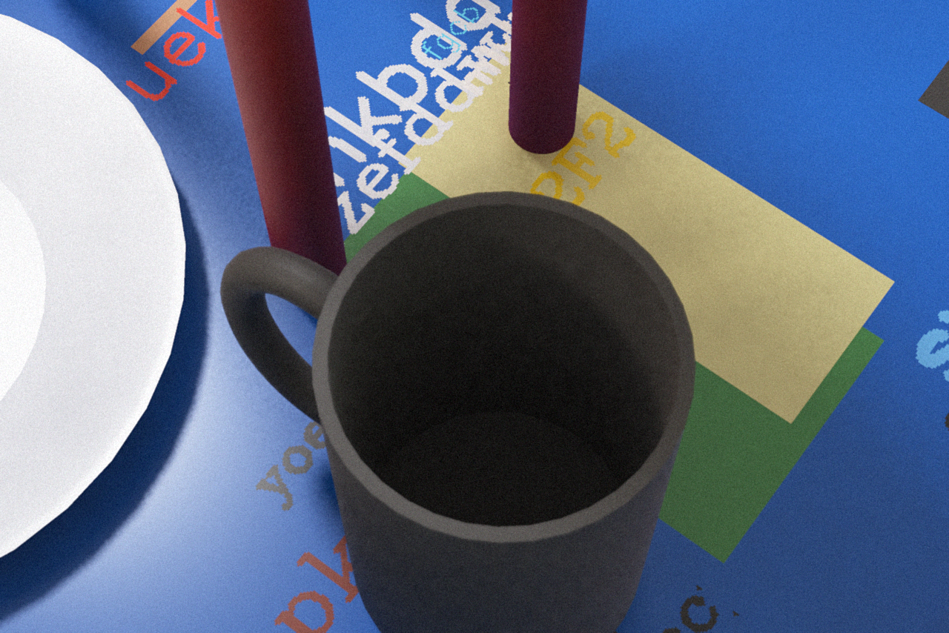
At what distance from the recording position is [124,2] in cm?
50.5

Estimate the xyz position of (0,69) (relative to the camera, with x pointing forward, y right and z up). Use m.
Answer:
(0.480, -0.131, 0.068)

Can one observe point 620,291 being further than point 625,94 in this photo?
No

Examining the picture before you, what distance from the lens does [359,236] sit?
472 mm

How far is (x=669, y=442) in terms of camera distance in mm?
325

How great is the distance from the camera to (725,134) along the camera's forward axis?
486mm

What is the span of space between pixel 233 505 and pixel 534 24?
0.142 meters

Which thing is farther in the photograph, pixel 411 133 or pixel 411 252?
pixel 411 133

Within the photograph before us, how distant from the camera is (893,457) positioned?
0.444 m

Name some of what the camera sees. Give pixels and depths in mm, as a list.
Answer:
- mug (485, 408): 443 mm

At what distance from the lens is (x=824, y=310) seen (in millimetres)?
462

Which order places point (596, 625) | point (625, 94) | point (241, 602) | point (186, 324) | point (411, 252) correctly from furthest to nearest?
1. point (625, 94)
2. point (186, 324)
3. point (241, 602)
4. point (596, 625)
5. point (411, 252)

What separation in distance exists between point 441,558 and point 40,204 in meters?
0.193

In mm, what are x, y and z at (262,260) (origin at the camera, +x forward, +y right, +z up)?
(361, -44, 12)

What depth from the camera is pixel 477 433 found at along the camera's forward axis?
1.453 feet

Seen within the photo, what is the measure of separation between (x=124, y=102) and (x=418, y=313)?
13.6 cm

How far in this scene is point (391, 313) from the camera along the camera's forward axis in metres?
0.371

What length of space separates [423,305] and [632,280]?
52 millimetres
